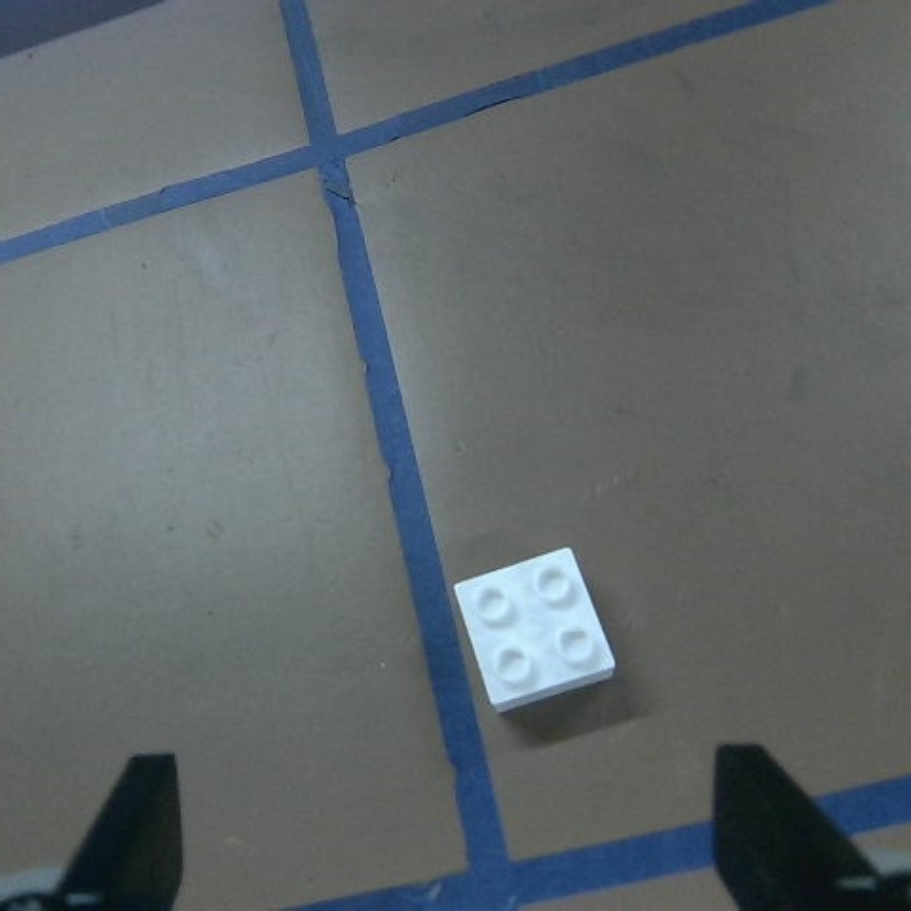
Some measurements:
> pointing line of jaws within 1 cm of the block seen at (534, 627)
No
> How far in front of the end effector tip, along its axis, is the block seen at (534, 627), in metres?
0.062
